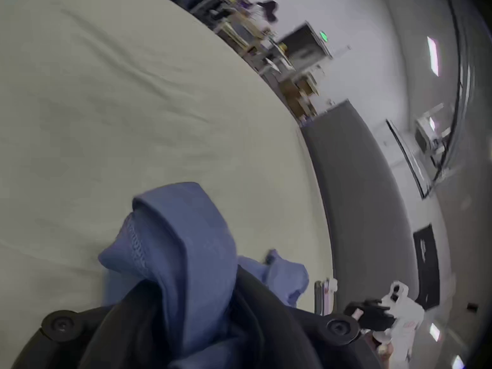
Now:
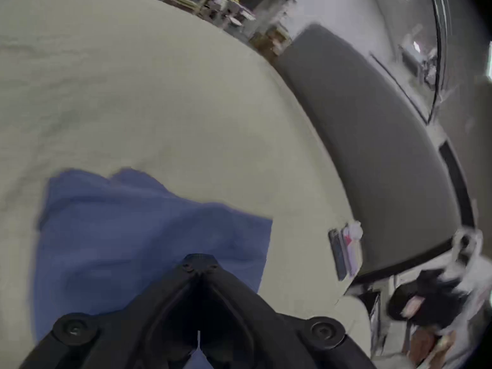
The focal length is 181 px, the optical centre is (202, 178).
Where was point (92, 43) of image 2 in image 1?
[207, 109]
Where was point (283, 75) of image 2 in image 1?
[308, 143]
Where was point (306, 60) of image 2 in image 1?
[331, 138]
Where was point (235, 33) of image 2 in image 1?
[270, 78]
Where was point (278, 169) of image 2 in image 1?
[297, 237]
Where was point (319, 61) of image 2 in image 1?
[341, 142]
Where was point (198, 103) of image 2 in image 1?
[266, 186]
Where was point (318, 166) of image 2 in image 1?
[318, 234]
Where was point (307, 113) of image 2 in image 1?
[319, 184]
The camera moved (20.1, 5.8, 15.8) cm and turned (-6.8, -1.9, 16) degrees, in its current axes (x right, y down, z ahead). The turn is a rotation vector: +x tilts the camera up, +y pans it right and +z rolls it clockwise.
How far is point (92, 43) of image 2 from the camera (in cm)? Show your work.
Same point in image 1: (207, 109)
Lens distortion: too large to triangulate
Depth by eye ≈ 26.2 cm
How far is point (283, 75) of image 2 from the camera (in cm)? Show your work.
Same point in image 1: (308, 143)
Lens distortion: too large to triangulate
Depth by eye ≈ 102.2 cm
